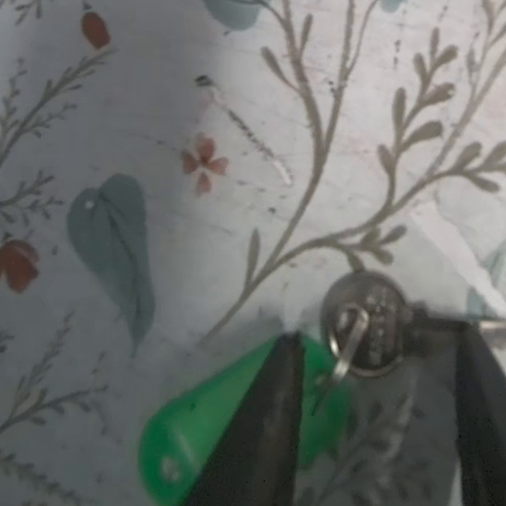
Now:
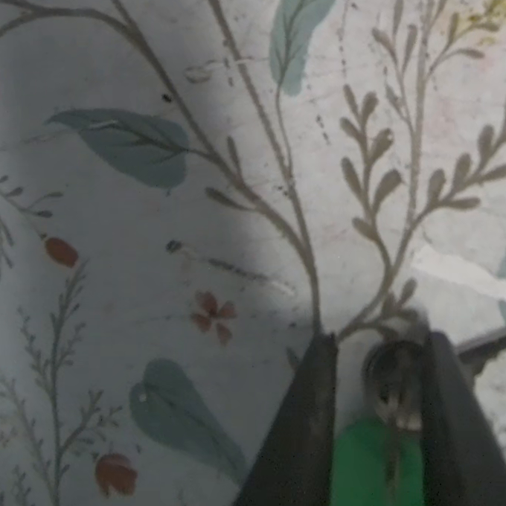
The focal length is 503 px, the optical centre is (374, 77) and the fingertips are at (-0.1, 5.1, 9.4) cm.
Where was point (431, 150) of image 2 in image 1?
[480, 123]
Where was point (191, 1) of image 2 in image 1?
out of view
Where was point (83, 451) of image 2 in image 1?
out of view
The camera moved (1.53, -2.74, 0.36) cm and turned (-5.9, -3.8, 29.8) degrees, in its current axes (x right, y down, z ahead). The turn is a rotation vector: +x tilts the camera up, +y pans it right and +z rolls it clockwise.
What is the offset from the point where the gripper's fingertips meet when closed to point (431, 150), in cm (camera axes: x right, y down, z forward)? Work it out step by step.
Same point in image 1: (480, 123)
Lens distortion: small
Without the rotation = (480, 123) rotated by (5.9, 3.8, -29.8) degrees = (510, 5)
Parallax in y = 5 - 150 = -145 px
Pixels from centre = 5 - 77 = -72 px
Depth = (focal length × move down - pixels from centre × move ahead) / parallax = (503 × (-2.74) - (-72) × 0.36) / (-145) = (-1378.22 - (-25.92)) / (-145) = -1352.3 / (-145) = 9.3 cm
Right of the camera = (x - centre x) × depth / focal length = (431 - 374) × 9.3 / 503 = 1.1 cm
Down from the camera = (y - centre y) × depth / focal length = (150 - 77) × 9.3 / 503 = 1.3 cm
From the fingertips = (right, down, depth) - fingertips = (1.1, 1.3, 9.3) - (-0.1, 5.1, 9.4) = (1.2, -3.8, -0.1) cm
Between the fingers? no
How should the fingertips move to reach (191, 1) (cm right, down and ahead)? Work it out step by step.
Same point in image 1: out of view, so can't triangulate
Estimated depth ≈ 9.9 cm
Right of the camera = (x - centre x) × depth / focal length = (191 - 374) × 9.9 / 503 = -3.6 cm
Down from the camera = (y - centre y) × depth / focal length = (1 - 77) × 9.9 / 503 = -1.5 cm
From the fingertips = (right, down, depth) - fingertips = (-3.6, -1.5, 9.9) - (-0.1, 5.1, 9.4) = (-3.5, -6.6, 0.5) cm
Between the fingers? no
